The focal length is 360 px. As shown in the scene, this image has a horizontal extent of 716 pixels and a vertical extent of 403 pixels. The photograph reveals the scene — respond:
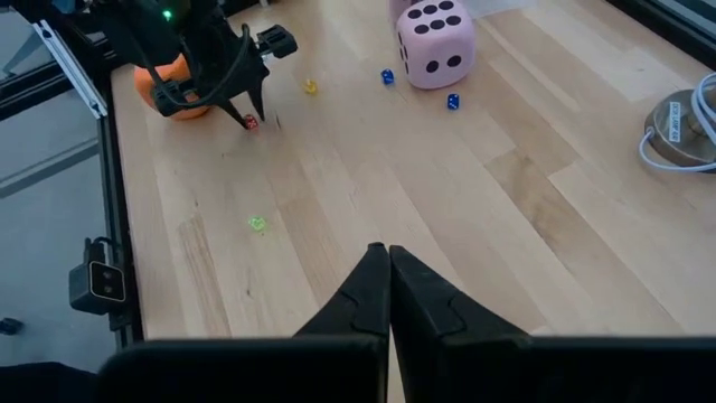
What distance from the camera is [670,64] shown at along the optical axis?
1.409ft

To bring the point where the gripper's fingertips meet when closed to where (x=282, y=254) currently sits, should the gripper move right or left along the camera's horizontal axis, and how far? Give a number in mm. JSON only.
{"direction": "left", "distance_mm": 93}

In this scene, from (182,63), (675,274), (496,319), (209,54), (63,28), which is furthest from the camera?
(63,28)

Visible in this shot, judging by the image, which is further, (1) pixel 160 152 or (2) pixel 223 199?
(1) pixel 160 152

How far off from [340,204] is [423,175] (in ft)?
0.335

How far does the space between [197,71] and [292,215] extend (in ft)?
0.625

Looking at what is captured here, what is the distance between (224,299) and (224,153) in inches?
7.90

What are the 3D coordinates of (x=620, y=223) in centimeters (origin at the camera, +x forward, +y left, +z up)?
(35.7, -26.3, -2.4)

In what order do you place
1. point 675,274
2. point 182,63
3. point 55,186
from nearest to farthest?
point 675,274
point 182,63
point 55,186

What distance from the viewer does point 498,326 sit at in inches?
2.41

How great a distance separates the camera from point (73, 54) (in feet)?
1.884

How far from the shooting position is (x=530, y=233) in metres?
0.369

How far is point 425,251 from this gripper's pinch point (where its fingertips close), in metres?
0.280

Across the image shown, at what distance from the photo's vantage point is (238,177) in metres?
0.470

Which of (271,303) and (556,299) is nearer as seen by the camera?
(556,299)

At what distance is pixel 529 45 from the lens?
1.583ft

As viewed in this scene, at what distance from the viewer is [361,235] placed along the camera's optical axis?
40.1cm

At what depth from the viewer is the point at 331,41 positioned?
560mm

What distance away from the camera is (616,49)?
1.486ft

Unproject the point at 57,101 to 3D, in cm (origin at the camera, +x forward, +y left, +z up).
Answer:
(62.1, 51.6, 16.9)

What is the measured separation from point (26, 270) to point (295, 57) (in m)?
1.644

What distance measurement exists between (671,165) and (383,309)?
0.449 metres

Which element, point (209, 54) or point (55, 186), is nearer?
point (209, 54)

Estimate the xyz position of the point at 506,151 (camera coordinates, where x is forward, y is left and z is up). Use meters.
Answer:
(0.416, -0.173, 0.055)

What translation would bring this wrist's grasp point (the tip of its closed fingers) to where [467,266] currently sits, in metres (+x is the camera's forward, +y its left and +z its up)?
(0.256, -0.102, -0.050)

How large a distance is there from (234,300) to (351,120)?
10.37 inches

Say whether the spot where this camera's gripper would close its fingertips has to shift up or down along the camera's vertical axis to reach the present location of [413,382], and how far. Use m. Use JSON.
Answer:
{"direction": "down", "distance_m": 0.021}
